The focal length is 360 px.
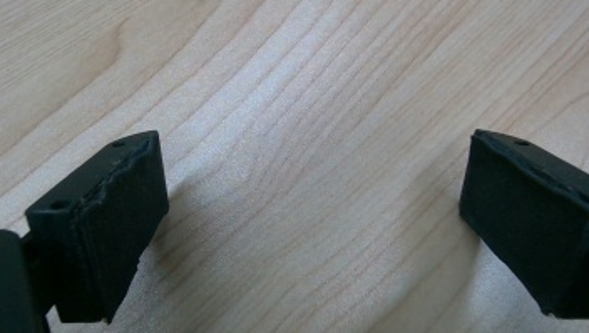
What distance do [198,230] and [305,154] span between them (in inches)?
1.46

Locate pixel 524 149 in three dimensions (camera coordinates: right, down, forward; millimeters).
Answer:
(50, -4, 80)

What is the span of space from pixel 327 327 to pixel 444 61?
3.61 inches

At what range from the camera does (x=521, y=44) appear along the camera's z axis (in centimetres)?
12.5

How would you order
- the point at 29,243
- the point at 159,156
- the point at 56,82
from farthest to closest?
the point at 56,82, the point at 159,156, the point at 29,243

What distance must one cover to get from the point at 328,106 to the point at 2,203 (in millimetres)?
98

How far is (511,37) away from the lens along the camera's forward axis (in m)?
0.13

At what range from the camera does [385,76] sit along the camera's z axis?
11.9cm

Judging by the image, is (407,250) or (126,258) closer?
(126,258)

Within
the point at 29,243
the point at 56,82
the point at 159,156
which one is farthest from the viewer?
the point at 56,82

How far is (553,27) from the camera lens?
128 mm

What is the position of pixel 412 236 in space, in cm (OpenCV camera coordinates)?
(3.2, 1.9, 9.9)

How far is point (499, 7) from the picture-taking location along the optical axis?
131 mm

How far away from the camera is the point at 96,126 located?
0.361ft

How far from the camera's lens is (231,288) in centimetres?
9.3

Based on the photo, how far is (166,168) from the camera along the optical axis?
4.15 inches

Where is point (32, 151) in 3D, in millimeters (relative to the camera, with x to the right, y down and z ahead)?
(-78, -5, 107)

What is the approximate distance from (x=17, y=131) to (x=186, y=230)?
0.206 feet

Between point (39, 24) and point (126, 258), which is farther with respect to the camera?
point (39, 24)

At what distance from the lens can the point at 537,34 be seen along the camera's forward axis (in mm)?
127

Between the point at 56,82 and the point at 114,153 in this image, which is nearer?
the point at 114,153
